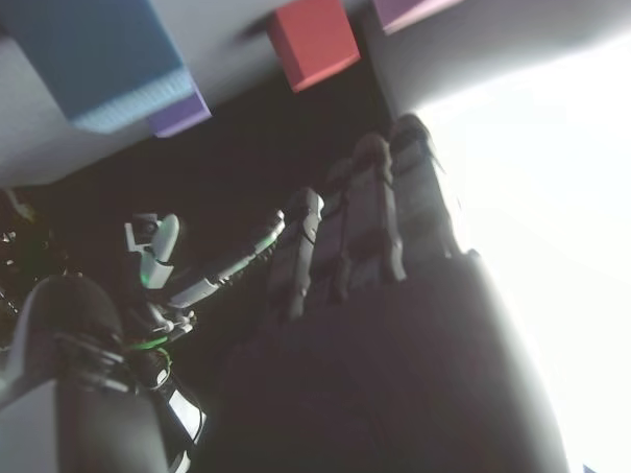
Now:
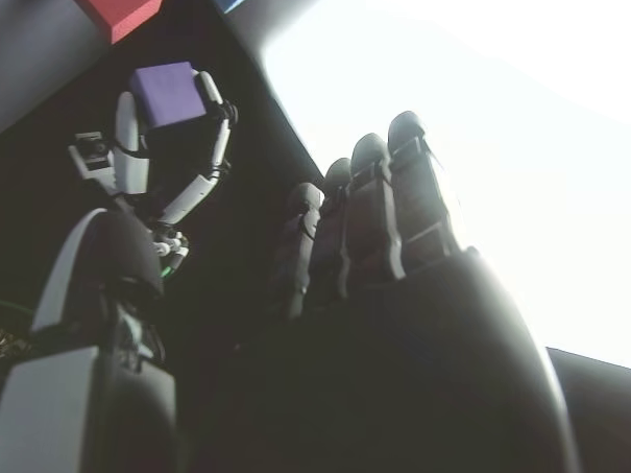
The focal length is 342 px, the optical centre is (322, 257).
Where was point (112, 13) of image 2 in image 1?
[308, 66]
